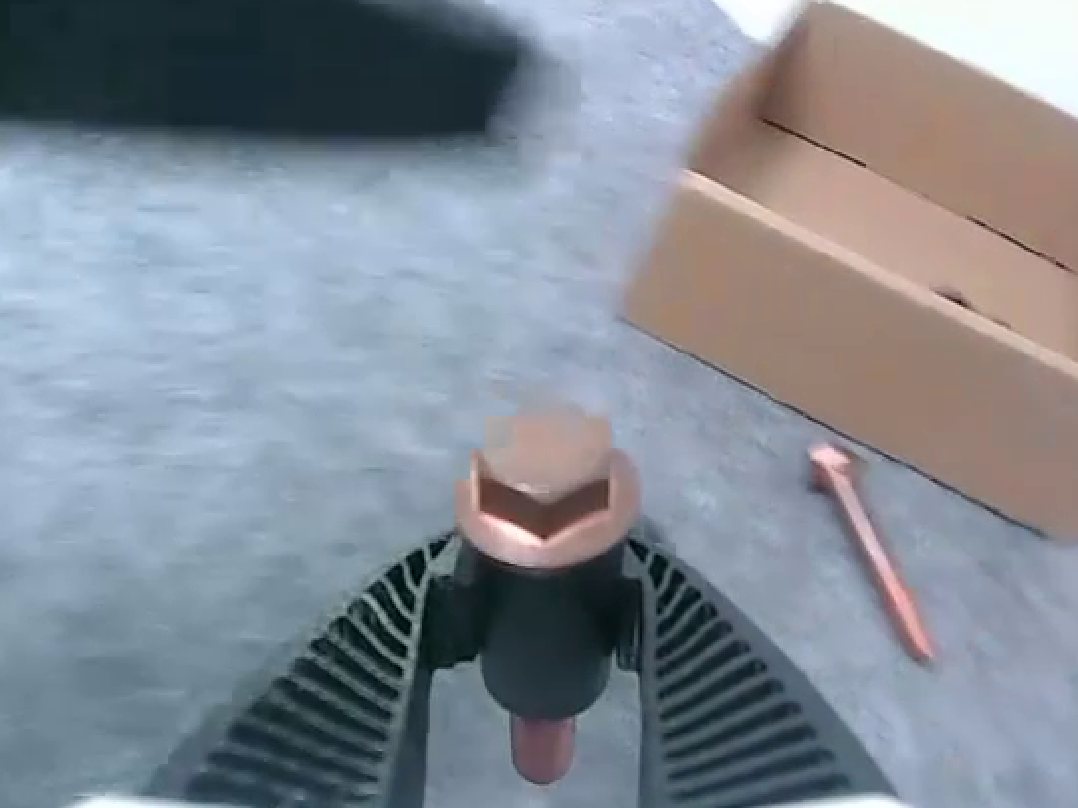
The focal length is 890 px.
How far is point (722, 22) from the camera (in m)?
0.51
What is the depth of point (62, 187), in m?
0.30
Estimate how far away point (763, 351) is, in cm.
31.9
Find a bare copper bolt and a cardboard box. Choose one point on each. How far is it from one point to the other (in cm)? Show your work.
Bare copper bolt: at (833, 464), depth ≈ 30.1 cm
Cardboard box: at (900, 244), depth ≈ 41.8 cm
Gap across the image ≈ 11.1 cm
Depth gap = 41.8 - 30.1 = 11.7 cm
Straight-line distance = √(gap across the image² + depth gap²) = √(11.1² + 11.7²) = 16.1 cm
